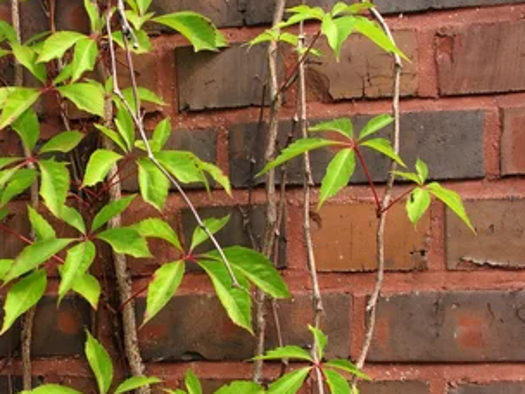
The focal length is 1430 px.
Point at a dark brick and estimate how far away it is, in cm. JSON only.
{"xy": [417, 140], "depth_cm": 130.8}
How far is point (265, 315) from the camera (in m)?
1.323
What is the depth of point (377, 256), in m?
1.309
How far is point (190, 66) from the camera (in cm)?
135.5
